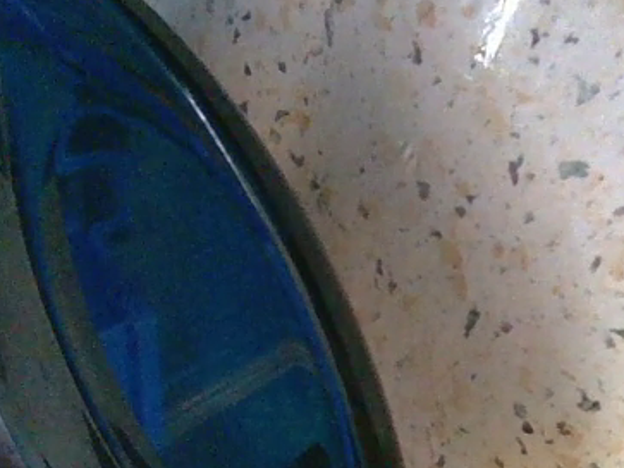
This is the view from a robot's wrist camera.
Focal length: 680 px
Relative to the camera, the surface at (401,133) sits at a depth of 8.8 centimetres.
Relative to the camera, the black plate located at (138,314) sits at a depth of 13.1 centimetres.
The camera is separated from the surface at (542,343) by 7.9 centimetres.
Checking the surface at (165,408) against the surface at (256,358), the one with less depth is the surface at (256,358).
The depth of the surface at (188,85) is 7.4 centimetres.
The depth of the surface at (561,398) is 7.8 centimetres.
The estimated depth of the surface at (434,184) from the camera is 8.6 centimetres.
